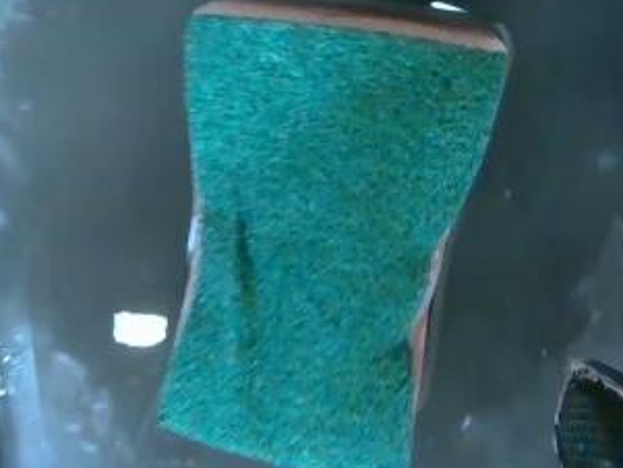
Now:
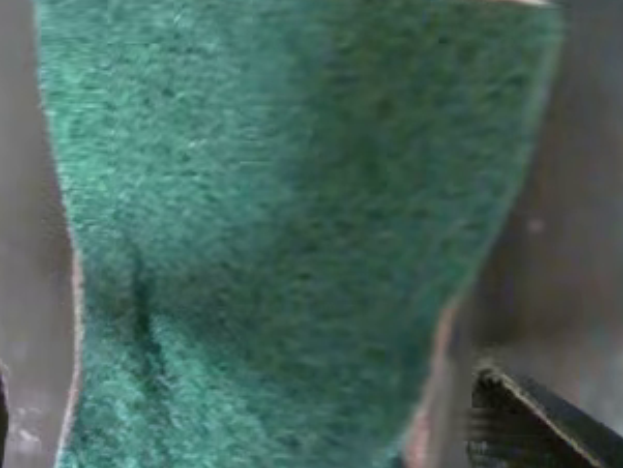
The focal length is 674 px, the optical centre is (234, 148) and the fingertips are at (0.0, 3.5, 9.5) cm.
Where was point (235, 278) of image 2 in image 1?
[303, 216]
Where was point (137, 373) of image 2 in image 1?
[237, 276]
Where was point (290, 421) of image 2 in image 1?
[335, 307]
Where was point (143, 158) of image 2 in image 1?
[248, 139]
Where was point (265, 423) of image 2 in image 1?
[319, 308]
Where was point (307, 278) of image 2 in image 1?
[349, 216]
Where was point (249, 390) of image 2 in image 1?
[309, 287]
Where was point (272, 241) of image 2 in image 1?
[326, 193]
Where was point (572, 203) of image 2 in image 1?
[537, 179]
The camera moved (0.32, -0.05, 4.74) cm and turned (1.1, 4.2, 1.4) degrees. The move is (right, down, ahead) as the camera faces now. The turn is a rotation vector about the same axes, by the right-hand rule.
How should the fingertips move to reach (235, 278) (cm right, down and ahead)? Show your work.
In image 1: (303, 216)
Lens distortion: small
With the camera's turn undone = (303, 216) rotated by (-1.1, -4.2, -1.4) degrees = (255, 228)
Shift in y = 228 − 278 = -50 px
Pixels from centre = 228 − 148 = 80 px
Depth = (focal length × move down − pixels from centre × move ahead) / shift = (674 × (-0.05) − 80 × 4.74) / (-50) = (-33.7 − 379.2) / (-50) = -412.9 / (-50) = 8.3 cm
Right of the camera = (x − centre x) × depth / focal length = (235 − 234) × 8.3 / 674 = 0.0 cm
Down from the camera = (y − centre y) × depth / focal length = (278 − 148) × 8.3 / 674 = 1.6 cm
From the fingertips = (right, down, depth) − fingertips = (0.0, 1.6, 8.3) − (0.0, 3.5, 9.5) = (0.0, -1.9, -1.2) cm
Would closing now pinch that exact spot? no
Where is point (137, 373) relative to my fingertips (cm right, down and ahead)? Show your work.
In image 1: (237, 276)
Lens distortion: small
With the camera's turn undone = (237, 276) rotated by (-1.1, -4.2, -1.4) degrees = (191, 290)
Shift in y = 290 − 373 = -83 px
Pixels from centre = 290 − 148 = 142 px
Depth = (focal length × move down − pixels from centre × move ahead) / shift = (674 × (-0.05) − 142 × 4.74) / (-83) = (-33.7 − 673.08) / (-83) = -706.78 / (-83) = 8.5 cm
Right of the camera = (x − centre x) × depth / focal length = (137 − 234) × 8.5 / 674 = -1.2 cm
Down from the camera = (y − centre y) × depth / focal length = (373 − 148) × 8.5 / 674 = 2.8 cm
From the fingertips = (right, down, depth) − fingertips = (-1.2, 2.8, 8.5) − (0.0, 3.5, 9.5) = (-1.2, -0.7, -1.0) cm
Would closing now pinch that exact spot? yes
